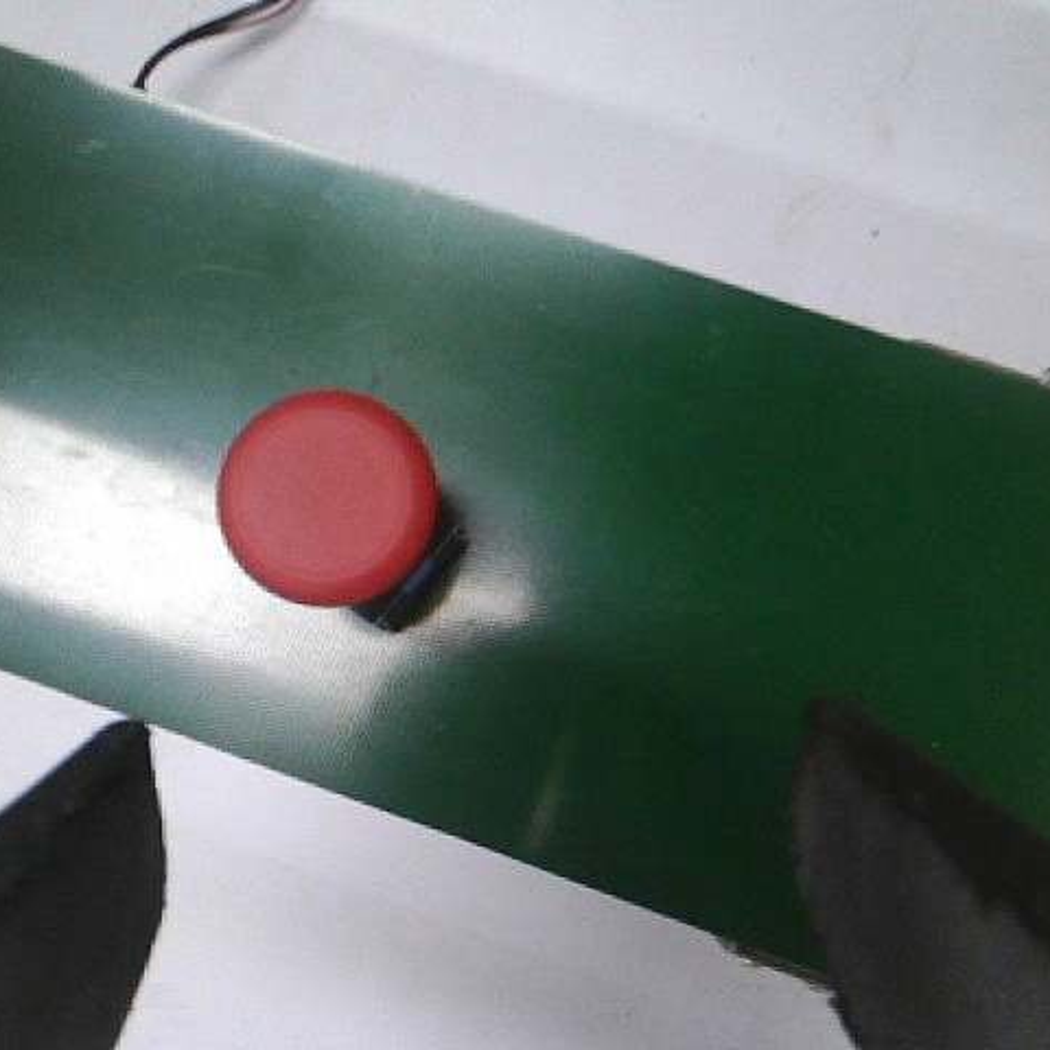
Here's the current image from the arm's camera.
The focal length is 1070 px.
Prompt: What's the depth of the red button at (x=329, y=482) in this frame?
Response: About 15.9 centimeters.

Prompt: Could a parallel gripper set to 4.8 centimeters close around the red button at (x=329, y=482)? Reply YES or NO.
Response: YES.

